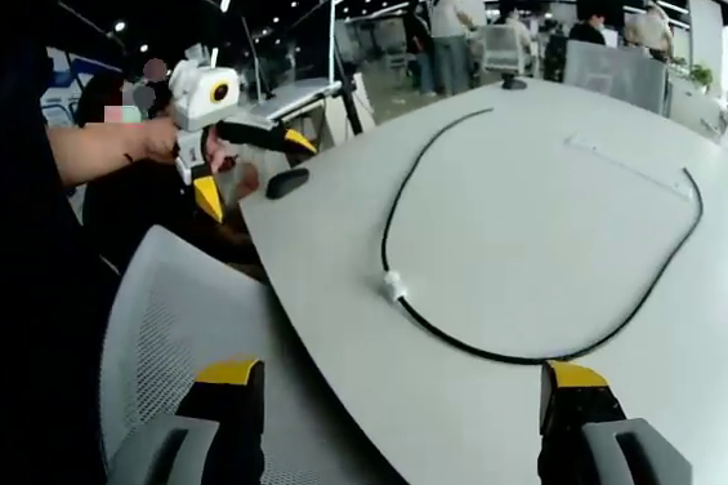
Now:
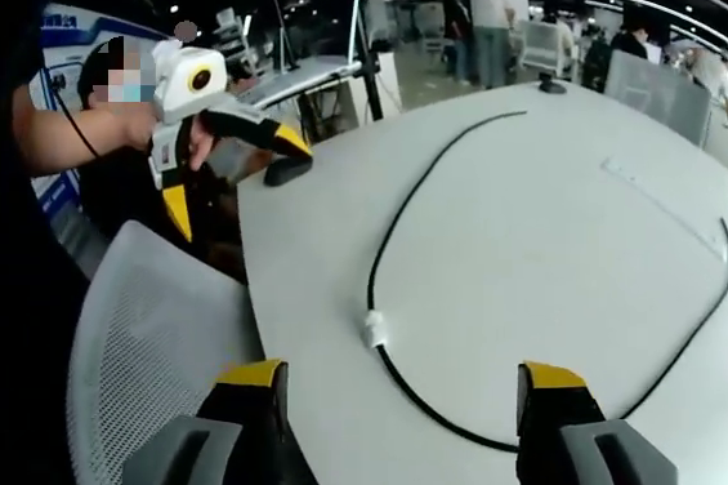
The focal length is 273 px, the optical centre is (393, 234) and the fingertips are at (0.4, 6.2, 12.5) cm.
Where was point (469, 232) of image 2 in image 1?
[458, 206]
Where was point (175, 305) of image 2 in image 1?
[205, 299]
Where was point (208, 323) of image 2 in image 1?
[236, 314]
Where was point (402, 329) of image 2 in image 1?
[419, 290]
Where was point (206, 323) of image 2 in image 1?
[235, 315]
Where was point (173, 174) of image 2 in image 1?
[201, 169]
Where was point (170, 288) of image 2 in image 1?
[198, 285]
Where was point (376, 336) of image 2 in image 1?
[397, 290]
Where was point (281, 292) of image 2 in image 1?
[302, 277]
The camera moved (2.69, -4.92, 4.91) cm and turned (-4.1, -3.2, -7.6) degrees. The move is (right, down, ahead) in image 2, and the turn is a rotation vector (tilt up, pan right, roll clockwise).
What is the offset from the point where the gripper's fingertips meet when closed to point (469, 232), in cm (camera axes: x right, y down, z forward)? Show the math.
Match in image 1: (458, 206)
Lens distortion: small
Corrected for the turn = (458, 206) rotated by (4.1, 3.2, 7.6) degrees = (480, 196)
Disparity in y = 196 − 232 = -36 px
Pixels from centre = 196 − 234 = -38 px
Depth = (focal length × move down − pixels from centre × move ahead) / disparity = (273 × (-4.92) − (-38) × 4.91) / (-36) = (-1343.16 − (-186.58)) / (-36) = -1156.58 / (-36) = 32.1 cm
Right of the camera ≈ 9.3 cm
Down from the camera ≈ -0.1 cm
Offset = (right, down, depth) − fingertips = (9.3, -0.1, 32.1) − (0.4, 6.2, 12.5) = (8.9, -6.3, 19.6) cm
Between the fingers? no
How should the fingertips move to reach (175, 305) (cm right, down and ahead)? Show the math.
Match in image 1: (205, 299)
Lens distortion: too large to triangulate
Depth ≈ 21.8 cm
Right of the camera ≈ -23.4 cm
Down from the camera ≈ 7.7 cm
Offset = (right, down, depth) − fingertips = (-23.4, 7.7, 21.8) − (0.4, 6.2, 12.5) = (-23.8, 1.5, 9.3) cm
Between the fingers? no
